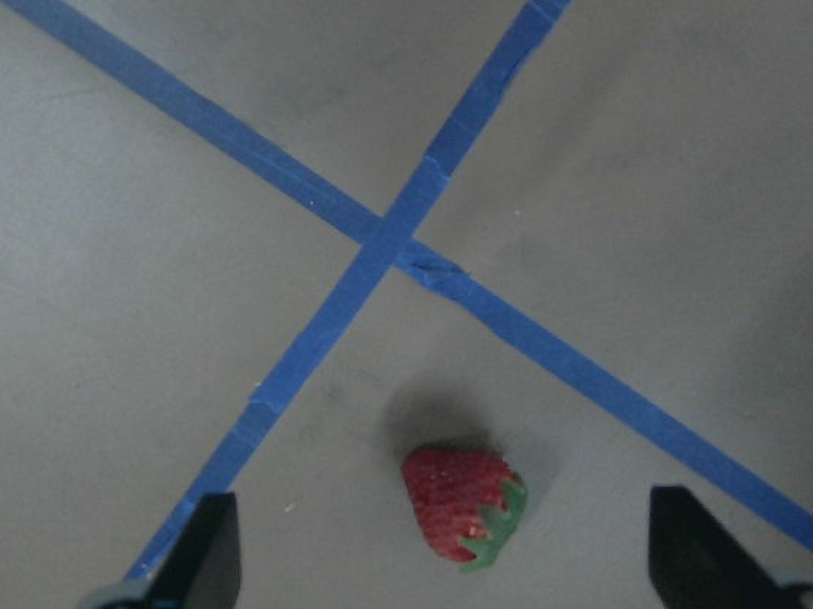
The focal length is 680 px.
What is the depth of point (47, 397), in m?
0.204
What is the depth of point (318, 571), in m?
0.215
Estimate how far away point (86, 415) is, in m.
0.205
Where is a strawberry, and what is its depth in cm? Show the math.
Location: (465, 493)
Opposite edges: (403, 462), (510, 533)
Span in the image = sqrt((510 - 403)**2 + (533 - 462)**2) = 128 px
True span ~ 3.7 cm
Depth = focal length * true span / span in the image = 680 * 3.7 / 128 = 19.7 cm
